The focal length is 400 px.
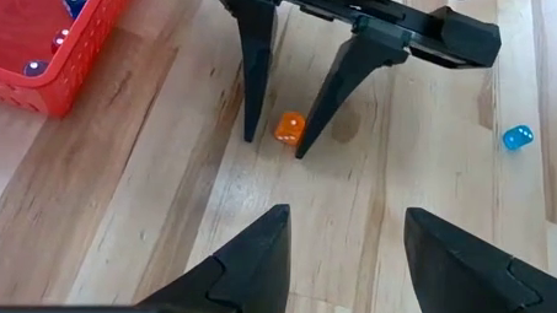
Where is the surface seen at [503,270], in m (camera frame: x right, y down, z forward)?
(0.039, 0.020, 0.066)

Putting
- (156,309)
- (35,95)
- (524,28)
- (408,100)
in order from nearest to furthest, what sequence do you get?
(156,309) → (35,95) → (408,100) → (524,28)

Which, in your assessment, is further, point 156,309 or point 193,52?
point 193,52

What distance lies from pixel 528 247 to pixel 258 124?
0.193 metres

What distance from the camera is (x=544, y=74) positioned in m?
0.320

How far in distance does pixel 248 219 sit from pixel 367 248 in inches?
2.71

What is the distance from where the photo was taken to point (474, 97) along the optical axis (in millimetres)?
288

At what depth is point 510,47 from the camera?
323mm

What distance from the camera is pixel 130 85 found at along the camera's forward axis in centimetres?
22.7

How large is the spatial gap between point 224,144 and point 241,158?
0.042ft

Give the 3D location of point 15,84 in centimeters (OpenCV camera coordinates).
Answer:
(-10.0, -2.8, 15.9)

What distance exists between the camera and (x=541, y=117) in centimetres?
29.9

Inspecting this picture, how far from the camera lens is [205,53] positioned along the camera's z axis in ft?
0.808

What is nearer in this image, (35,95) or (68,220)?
(35,95)

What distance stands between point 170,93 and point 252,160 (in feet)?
0.195

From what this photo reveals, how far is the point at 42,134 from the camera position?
0.675 ft

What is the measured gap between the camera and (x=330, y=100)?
20.4cm

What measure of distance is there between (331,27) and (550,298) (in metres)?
0.250

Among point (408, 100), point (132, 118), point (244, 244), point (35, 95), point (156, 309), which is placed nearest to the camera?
point (156, 309)

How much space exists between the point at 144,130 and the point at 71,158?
0.121ft

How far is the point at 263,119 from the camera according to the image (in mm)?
238

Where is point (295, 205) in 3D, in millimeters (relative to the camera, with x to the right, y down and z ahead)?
(10, 27, 222)

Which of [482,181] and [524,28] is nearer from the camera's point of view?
[482,181]
